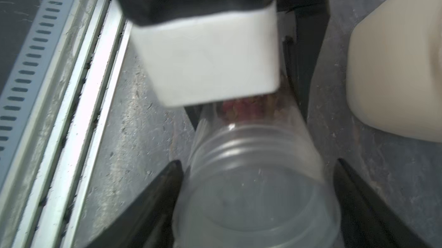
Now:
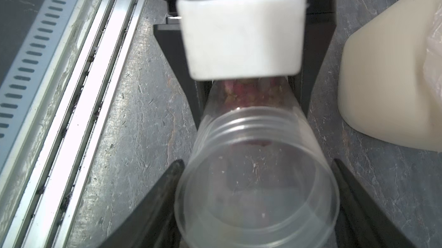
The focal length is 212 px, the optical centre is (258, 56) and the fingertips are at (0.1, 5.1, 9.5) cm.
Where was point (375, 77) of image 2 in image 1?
[385, 68]
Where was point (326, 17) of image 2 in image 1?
[319, 8]
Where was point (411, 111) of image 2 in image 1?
[427, 102]
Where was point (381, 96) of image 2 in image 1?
[393, 88]
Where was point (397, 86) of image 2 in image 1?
[409, 76]
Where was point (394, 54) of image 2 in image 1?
[405, 41]
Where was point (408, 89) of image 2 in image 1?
[422, 80]
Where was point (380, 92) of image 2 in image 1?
[392, 83]
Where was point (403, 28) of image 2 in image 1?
[414, 12]
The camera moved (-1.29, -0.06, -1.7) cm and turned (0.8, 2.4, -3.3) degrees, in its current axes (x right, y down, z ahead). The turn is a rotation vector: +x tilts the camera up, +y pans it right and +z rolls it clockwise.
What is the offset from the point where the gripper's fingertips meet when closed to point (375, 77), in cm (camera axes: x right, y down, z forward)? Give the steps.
In image 1: (385, 68)
Lens distortion: small
With the camera's turn undone = (385, 68) rotated by (-0.8, -2.4, 3.3) degrees = (372, 78)
Parallax in x = 372 - 375 = -3 px, too small to triangulate
Estimated depth ≈ 29.1 cm
Right of the camera ≈ 16.0 cm
Down from the camera ≈ 2.7 cm
Offset = (right, down, depth) - fingertips = (16.0, 2.7, 29.1) - (0.1, 5.1, 9.5) = (15.9, -2.4, 19.6) cm
Would closing now pinch that exact spot? no
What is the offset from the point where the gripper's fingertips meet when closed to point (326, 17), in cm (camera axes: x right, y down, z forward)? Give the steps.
In image 1: (319, 8)
Lens distortion: small
With the camera's turn undone = (319, 8) rotated by (-0.8, -2.4, 3.3) degrees = (312, 15)
Parallax in x = 312 - 326 = -14 px
Pixels from centre = 312 - 258 = 54 px
Depth = (focal length × move right - pixels from centre × move ahead) / parallax = (212 × (-1.29) - 54 × (-1.7)) / (-14) = (-273.48 - (-91.8)) / (-14) = -181.68 / (-14) = 13.0 cm
Right of the camera ≈ 4.1 cm
Down from the camera ≈ -2.2 cm
Offset = (right, down, depth) - fingertips = (4.1, -2.2, 13.0) - (0.1, 5.1, 9.5) = (4.0, -7.3, 3.5) cm
Would closing now pinch that exact spot? no
